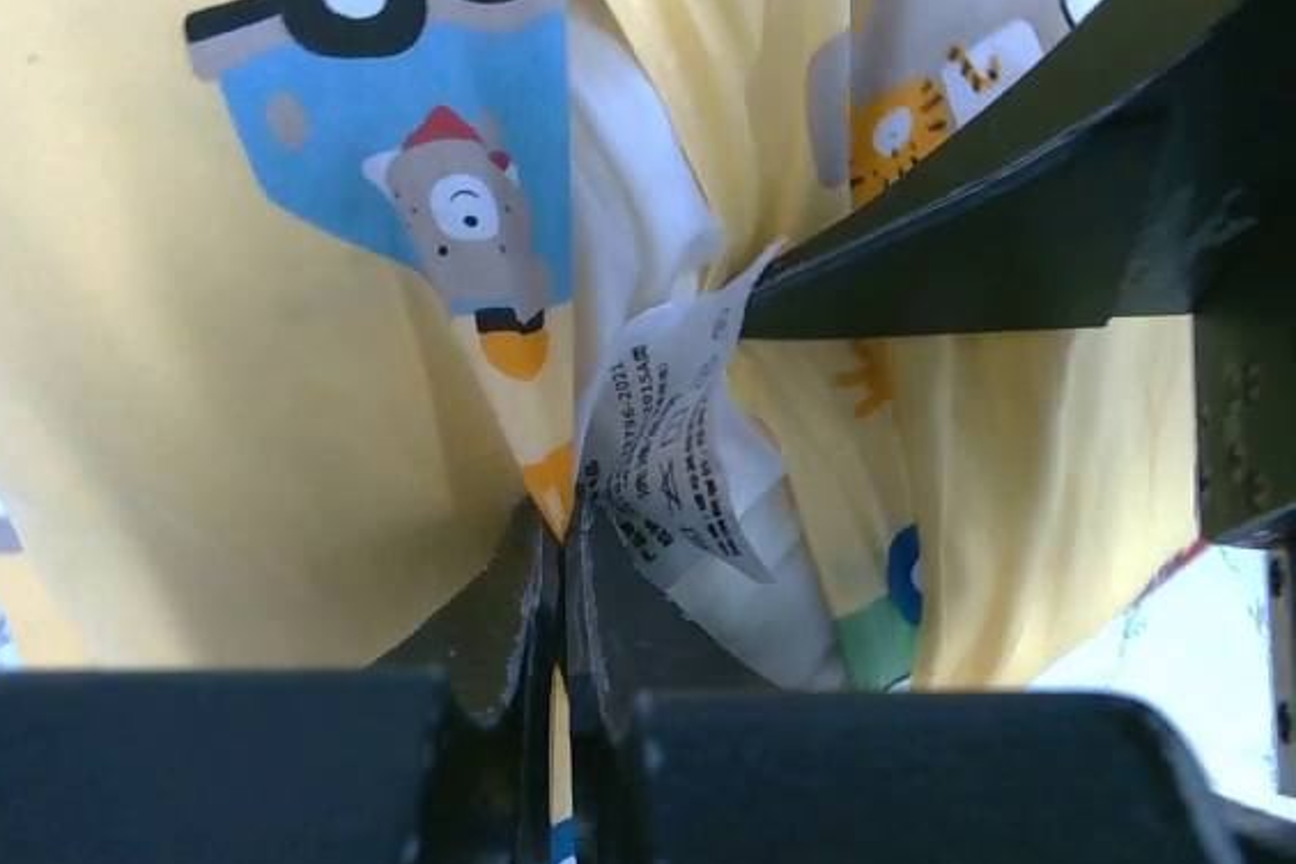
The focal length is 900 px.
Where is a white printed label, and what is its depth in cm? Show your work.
Location: (660, 412)
Edges: (675, 303), (686, 570)
Size in pixels = sqrt((686 - 675)^2 + (570 - 303)^2) = 267 px
Physical size: about 4.3 cm
Distance = focal length * physical size / size in pixels = 900 * 4.3 / 267 = 14.5 cm
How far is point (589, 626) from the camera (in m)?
0.09
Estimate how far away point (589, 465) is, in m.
0.14
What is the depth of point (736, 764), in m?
0.03
